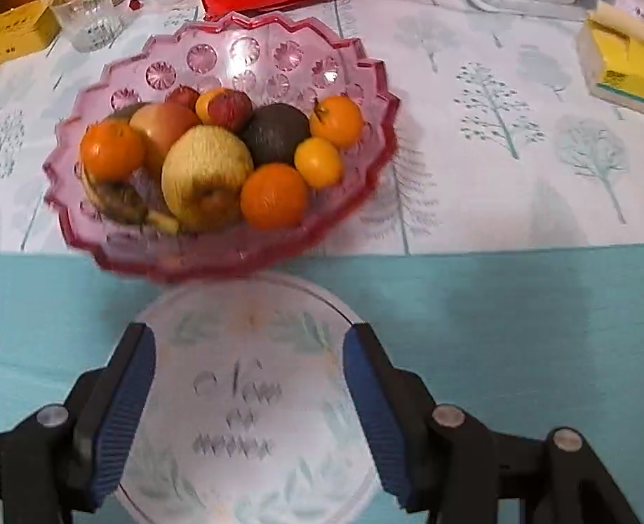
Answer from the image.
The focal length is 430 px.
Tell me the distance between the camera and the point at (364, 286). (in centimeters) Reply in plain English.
About 30.2 cm from the camera.
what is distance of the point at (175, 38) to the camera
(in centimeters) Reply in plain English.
It's roughly 35.0 cm from the lens.
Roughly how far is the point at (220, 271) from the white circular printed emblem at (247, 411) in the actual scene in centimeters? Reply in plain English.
I get 9.8 cm.
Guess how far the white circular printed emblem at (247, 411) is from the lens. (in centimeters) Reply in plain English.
About 26.5 cm from the camera.
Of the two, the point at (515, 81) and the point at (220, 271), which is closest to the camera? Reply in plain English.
The point at (220, 271) sits closer.
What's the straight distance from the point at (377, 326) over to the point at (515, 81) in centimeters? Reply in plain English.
I'd say 30.1 cm.
